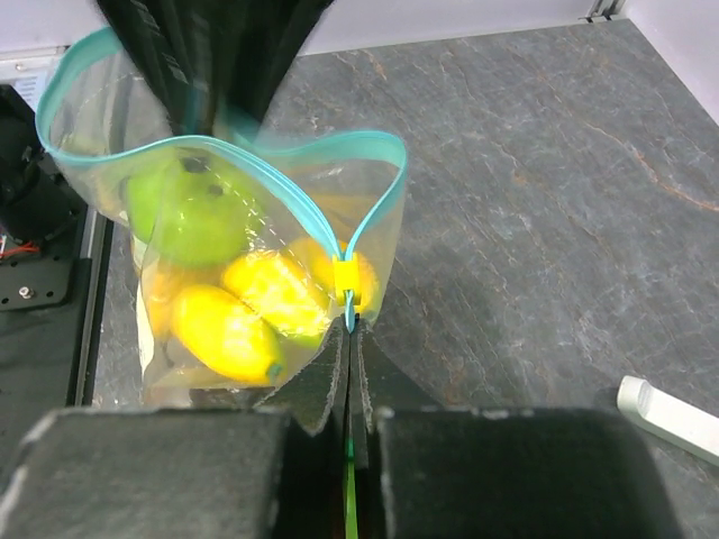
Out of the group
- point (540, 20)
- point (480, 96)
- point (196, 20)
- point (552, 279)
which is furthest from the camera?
point (540, 20)

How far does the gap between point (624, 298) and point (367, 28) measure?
51.2 centimetres

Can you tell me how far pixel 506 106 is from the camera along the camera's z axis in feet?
1.774

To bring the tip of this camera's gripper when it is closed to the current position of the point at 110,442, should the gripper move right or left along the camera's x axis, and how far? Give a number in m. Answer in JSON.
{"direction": "left", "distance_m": 0.017}

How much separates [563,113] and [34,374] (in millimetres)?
624

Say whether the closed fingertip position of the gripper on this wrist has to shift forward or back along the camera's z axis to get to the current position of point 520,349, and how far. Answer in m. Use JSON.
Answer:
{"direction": "forward", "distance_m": 0.238}

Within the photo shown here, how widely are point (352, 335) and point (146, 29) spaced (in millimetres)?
136

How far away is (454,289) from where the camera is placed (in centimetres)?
41.7

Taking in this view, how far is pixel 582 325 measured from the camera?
39.7cm

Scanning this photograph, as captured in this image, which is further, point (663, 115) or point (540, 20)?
point (540, 20)

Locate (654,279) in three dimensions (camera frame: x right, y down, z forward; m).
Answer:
(0.287, 0.008, 0.420)

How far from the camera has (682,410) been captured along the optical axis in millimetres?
337

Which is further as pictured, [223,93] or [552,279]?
[552,279]

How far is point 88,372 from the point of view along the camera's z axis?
15.09 inches

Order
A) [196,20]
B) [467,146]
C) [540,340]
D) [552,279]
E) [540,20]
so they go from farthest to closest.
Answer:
[540,20], [467,146], [552,279], [540,340], [196,20]

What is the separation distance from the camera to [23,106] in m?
0.361

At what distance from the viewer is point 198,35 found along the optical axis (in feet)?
0.492

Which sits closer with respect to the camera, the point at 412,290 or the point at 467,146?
the point at 412,290

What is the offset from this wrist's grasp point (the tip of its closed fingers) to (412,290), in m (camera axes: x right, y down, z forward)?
(0.054, -0.002, 0.267)

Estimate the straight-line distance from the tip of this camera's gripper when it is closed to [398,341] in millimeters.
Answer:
249

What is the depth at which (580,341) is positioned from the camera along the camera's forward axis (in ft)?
1.277

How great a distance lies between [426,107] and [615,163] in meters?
0.227

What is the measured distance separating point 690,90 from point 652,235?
252mm

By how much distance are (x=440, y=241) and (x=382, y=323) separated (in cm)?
10.8

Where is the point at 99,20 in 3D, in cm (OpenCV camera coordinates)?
(-35.1, -34.0, 59.1)

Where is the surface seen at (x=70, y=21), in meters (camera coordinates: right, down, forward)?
(-0.387, -0.335, 0.585)

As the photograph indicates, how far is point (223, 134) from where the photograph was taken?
180 millimetres
